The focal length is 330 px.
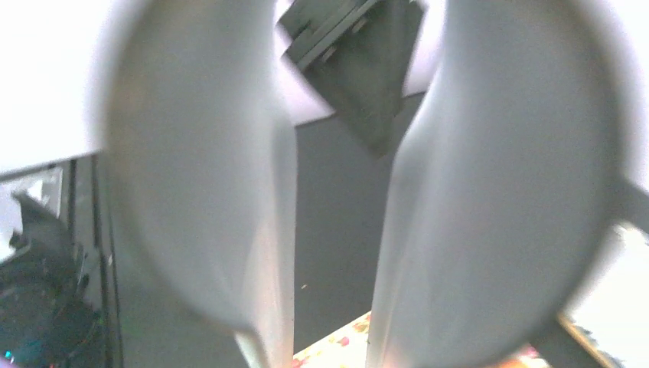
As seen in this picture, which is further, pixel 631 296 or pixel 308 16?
pixel 631 296

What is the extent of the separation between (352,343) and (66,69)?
505mm

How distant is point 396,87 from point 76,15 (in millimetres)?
448

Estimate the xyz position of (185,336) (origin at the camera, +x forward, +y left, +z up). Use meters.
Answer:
(0.326, 0.134, -0.150)

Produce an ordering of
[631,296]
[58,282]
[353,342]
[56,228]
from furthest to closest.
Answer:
[631,296] > [353,342] > [56,228] > [58,282]

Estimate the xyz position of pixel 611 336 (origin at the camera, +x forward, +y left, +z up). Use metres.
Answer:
(0.330, -0.293, -0.152)

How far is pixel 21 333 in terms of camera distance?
0.774 ft

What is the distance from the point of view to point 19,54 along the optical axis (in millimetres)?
416

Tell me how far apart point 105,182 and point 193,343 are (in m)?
0.30

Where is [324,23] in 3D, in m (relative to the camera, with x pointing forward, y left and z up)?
(0.173, -0.002, 0.084)

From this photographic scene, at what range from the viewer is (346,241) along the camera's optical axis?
1.362 feet

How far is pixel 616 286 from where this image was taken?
0.37m

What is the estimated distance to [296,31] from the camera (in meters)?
0.18

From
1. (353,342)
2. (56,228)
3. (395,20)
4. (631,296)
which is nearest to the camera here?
(395,20)

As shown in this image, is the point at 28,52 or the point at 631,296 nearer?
the point at 631,296

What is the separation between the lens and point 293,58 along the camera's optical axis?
181 mm

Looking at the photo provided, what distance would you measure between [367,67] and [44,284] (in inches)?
10.50

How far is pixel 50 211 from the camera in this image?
27.3cm

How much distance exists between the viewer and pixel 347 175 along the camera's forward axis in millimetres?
505

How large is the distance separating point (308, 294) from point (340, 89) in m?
0.24

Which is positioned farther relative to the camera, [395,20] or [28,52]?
[28,52]

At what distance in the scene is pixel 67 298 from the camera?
0.839 feet

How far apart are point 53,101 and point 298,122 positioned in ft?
1.24
